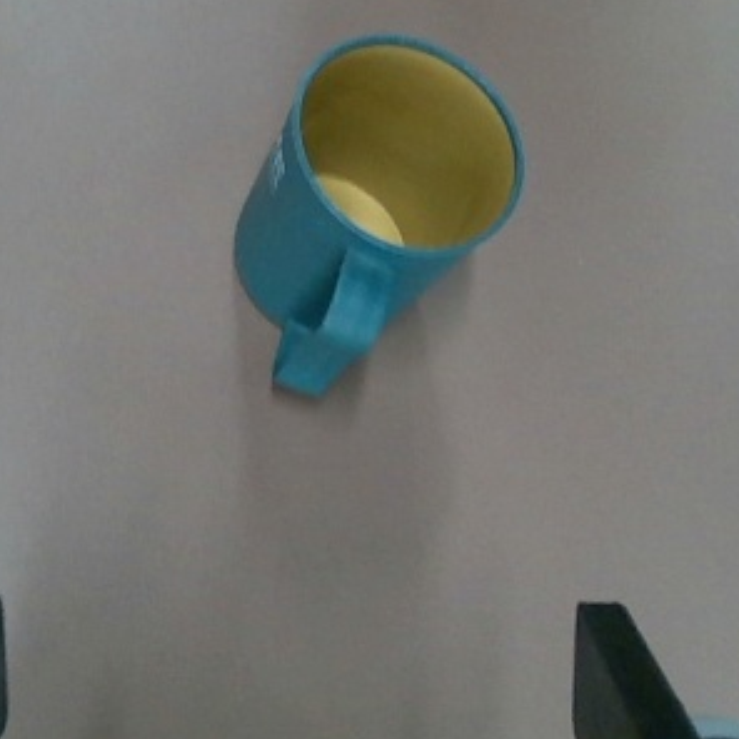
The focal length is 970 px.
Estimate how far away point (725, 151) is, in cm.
50.4
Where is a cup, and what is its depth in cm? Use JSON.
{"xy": [393, 171], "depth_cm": 37.3}
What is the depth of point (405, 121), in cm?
35.3
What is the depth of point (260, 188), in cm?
34.3
